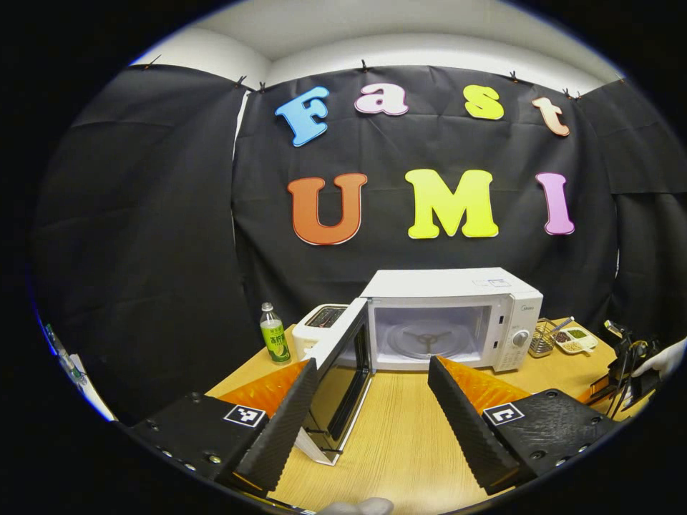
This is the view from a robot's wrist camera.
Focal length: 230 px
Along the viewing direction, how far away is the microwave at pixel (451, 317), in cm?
56.1 cm
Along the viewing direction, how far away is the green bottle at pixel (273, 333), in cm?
53.9 cm
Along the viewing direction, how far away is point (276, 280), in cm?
85.7 cm
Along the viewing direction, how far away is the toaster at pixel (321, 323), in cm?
51.0 cm
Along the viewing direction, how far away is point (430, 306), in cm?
40.4 cm
